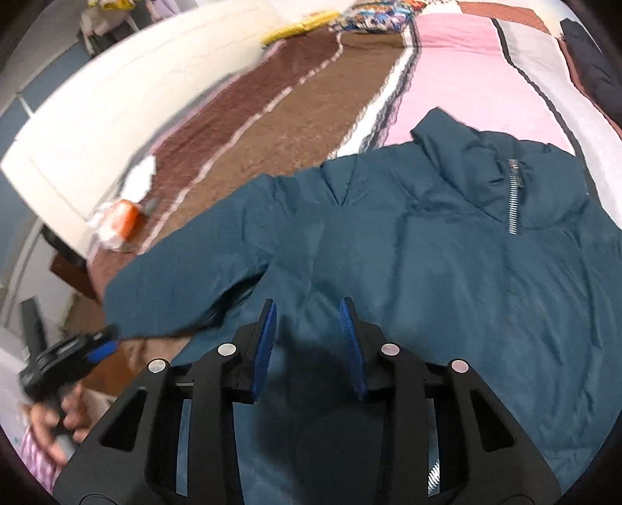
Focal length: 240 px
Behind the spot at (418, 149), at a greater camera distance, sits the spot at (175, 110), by 517 mm.
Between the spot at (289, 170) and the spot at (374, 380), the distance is 350 mm.
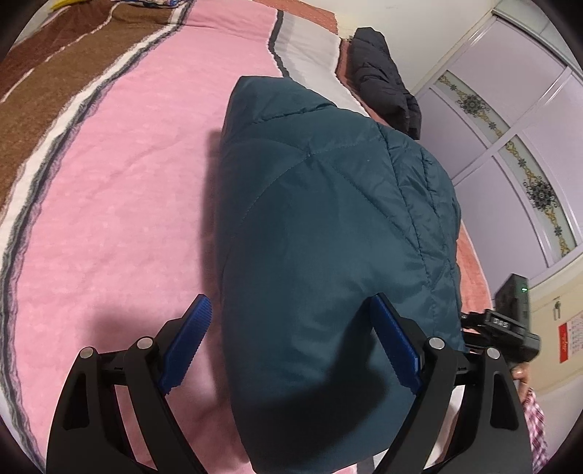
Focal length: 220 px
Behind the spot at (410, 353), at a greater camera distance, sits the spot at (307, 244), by 50 mm.
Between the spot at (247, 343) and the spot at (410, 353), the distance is 76 mm.
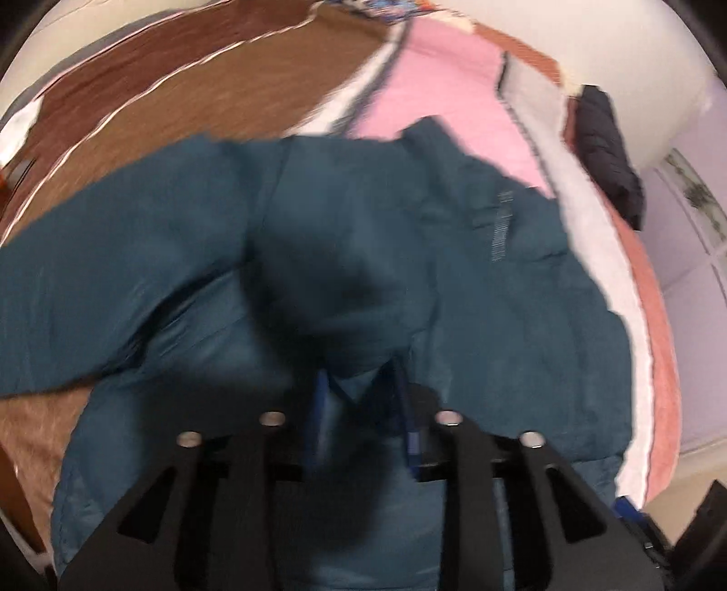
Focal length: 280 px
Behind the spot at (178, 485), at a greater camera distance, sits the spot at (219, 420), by 75 mm.
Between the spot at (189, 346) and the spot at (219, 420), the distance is 44 mm.
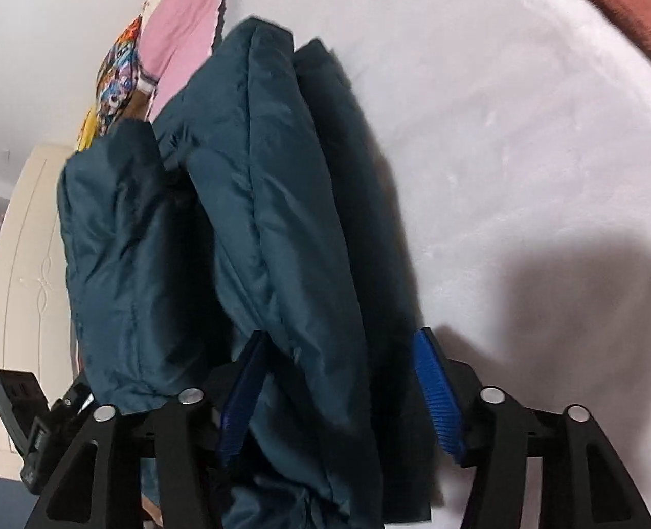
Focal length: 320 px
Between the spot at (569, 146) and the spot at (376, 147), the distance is 117 mm.
